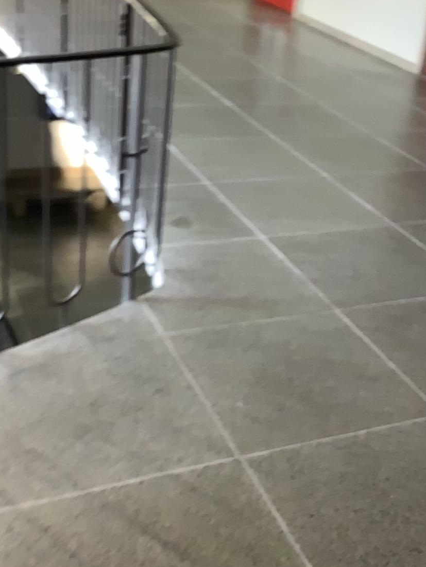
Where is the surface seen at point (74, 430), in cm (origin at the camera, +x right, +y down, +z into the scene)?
(-38, 41, 237)

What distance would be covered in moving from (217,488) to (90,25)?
2.90 meters

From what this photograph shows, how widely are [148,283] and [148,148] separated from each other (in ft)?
1.68

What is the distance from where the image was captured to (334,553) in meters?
2.01

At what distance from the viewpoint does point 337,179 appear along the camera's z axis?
4.41 metres

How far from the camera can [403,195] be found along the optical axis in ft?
14.1

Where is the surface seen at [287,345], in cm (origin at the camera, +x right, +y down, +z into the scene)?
(26, 21, 286)

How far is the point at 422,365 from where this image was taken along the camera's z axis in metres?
2.82

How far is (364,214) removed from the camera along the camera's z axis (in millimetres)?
4008

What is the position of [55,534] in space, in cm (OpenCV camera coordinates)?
(-37, 59, 201)

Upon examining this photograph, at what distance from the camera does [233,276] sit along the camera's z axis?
3.30 meters

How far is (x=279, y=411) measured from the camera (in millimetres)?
2518

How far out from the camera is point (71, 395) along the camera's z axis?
2.51 meters

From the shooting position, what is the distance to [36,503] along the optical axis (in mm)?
2101
